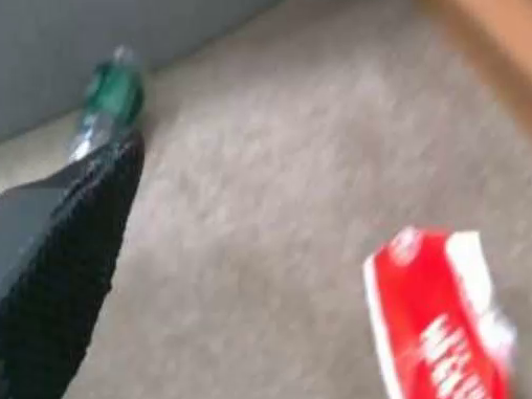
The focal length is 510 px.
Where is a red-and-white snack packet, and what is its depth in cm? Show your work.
Pixel: (444, 351)
Opposite edges: (380, 366), (515, 333)
Apparent size = √((515 − 380)² + (366 − 333)²) = 139 px
True size ≈ 10.6 cm
Depth = focal length × true size ÷ apparent size = 510 × 10.6 ÷ 139 = 38.9 cm
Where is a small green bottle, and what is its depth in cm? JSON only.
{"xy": [108, 101], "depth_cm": 54.1}
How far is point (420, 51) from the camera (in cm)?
63.5
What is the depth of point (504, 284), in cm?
44.8
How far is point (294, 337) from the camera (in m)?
0.436
